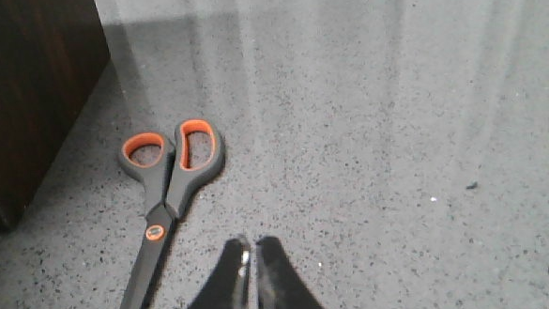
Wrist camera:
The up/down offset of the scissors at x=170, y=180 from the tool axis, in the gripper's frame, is 62mm down.
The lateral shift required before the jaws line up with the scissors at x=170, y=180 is 54mm left.
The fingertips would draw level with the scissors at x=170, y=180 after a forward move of 187mm.
